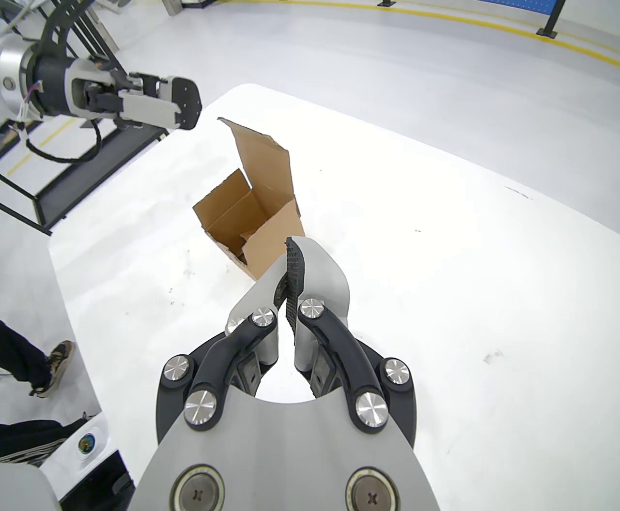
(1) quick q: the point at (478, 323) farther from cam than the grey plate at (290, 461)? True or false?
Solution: True
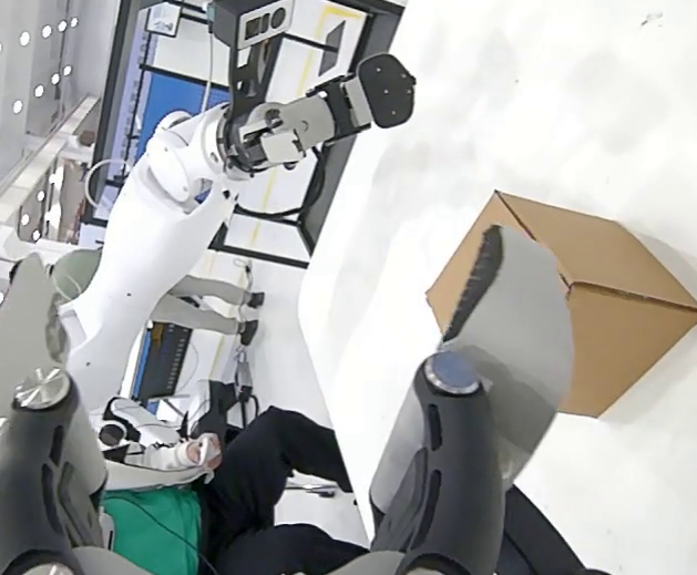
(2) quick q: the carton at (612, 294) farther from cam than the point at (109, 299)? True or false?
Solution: False
